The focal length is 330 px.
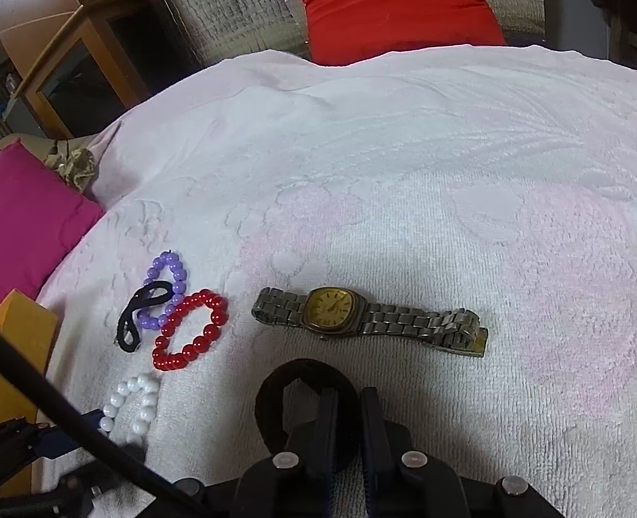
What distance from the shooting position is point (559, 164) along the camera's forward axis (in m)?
0.15

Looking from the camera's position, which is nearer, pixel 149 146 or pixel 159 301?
pixel 159 301

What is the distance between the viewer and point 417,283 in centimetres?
13.9

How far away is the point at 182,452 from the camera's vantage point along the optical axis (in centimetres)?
12.9

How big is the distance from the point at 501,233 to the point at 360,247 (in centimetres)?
7.0

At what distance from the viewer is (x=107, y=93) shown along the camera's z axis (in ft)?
2.29

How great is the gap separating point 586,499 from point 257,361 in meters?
0.15

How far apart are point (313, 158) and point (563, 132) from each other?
0.641 feet

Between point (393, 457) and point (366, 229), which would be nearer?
point (393, 457)

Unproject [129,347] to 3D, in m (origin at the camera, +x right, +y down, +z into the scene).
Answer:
(-0.135, 0.056, 0.195)

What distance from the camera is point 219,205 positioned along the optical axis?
0.25 meters

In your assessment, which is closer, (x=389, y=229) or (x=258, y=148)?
(x=389, y=229)

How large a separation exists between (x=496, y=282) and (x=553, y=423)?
0.06 meters

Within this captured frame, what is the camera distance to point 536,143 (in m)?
0.17

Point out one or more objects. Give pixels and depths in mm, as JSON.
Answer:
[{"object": "watch", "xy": [366, 318], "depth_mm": 136}, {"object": "black scrunchie", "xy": [276, 405], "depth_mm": 121}]

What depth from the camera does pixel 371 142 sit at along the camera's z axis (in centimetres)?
23.2

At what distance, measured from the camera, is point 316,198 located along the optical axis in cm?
19.5

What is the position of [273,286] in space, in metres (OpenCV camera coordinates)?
(-0.024, 0.015, 0.173)
